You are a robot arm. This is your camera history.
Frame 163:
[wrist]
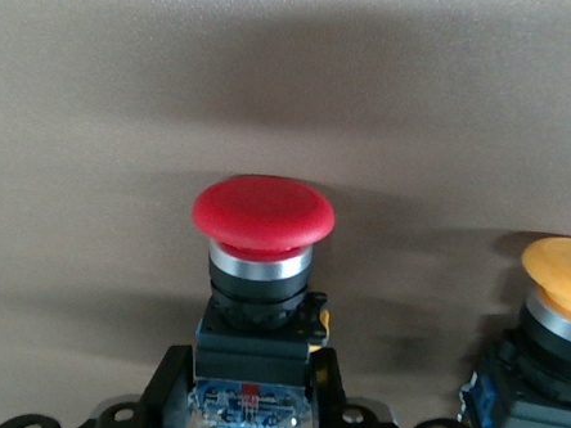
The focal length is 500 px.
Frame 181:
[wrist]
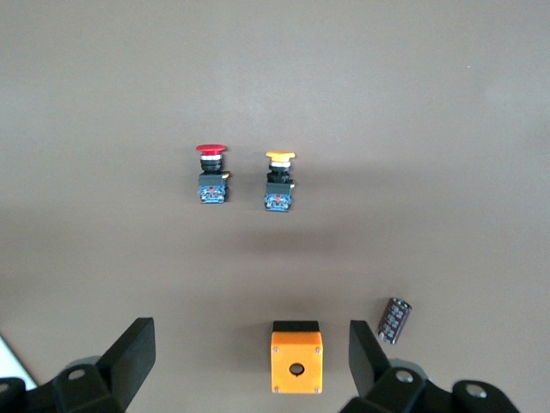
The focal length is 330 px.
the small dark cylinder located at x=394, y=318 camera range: 48.6 centimetres
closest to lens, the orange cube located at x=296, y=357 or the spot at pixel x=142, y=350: The spot at pixel x=142, y=350
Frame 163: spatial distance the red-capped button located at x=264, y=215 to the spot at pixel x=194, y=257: 4.3 centimetres
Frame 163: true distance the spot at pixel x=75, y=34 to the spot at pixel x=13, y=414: 15.5 centimetres
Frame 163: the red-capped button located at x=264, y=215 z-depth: 13.8 centimetres
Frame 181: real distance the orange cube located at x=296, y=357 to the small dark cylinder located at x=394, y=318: 15.4 centimetres
